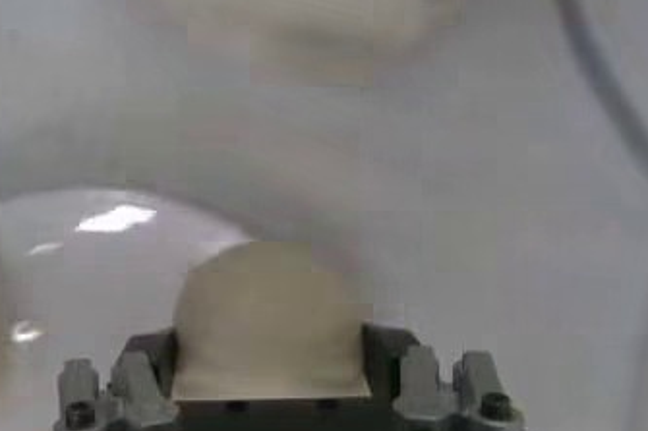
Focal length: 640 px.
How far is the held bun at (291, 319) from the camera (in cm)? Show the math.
Actual size ≈ 6.8 cm
Edges: (175, 322), (361, 318)
Size in pixels = √((361 - 175)² + (322 - 318)²) = 186 px
Distance from the camera = focal length × actual size / size in pixels = 640 × 6.8 / 186 = 23.4 cm
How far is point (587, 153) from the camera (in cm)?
40.9
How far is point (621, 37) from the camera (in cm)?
41.8
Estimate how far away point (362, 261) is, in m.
0.386
